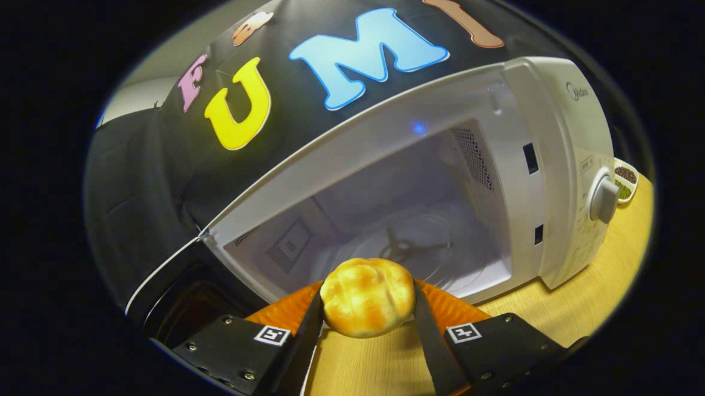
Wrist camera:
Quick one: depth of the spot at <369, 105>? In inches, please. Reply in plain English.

The range from the camera to the spot at <369, 105> is 16.1 in.

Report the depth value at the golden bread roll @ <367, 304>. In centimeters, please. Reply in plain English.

The golden bread roll @ <367, 304> appears at a camera distance of 10.2 cm.

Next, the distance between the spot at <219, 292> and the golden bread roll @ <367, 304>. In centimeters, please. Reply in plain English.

In the real scene, the spot at <219, 292> and the golden bread roll @ <367, 304> are separated by 92.6 cm, point to point.

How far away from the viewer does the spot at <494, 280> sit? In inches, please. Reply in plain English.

From the viewpoint of this photo, the spot at <494, 280> is 5.3 in away.

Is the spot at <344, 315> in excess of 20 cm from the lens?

no

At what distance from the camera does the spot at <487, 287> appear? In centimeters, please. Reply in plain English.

In camera coordinates, the spot at <487, 287> has a depth of 13.4 cm.

